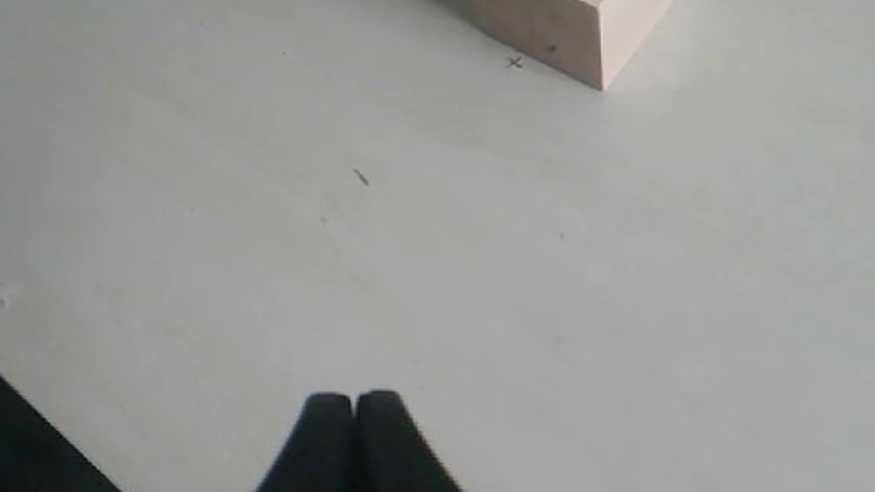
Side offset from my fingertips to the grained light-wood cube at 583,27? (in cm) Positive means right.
11.6
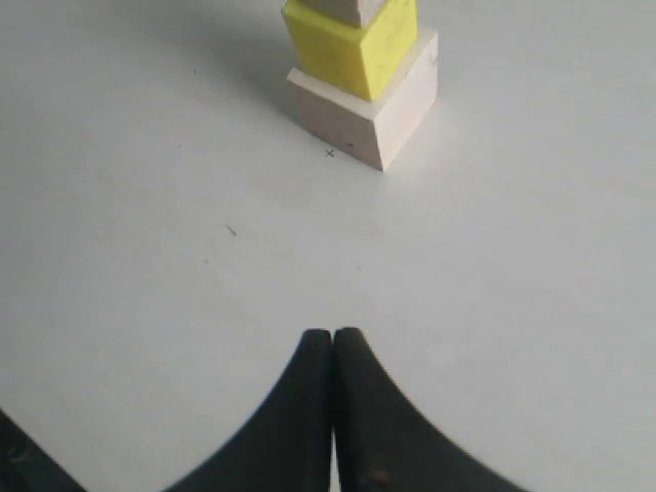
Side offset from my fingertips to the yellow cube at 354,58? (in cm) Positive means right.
1.8
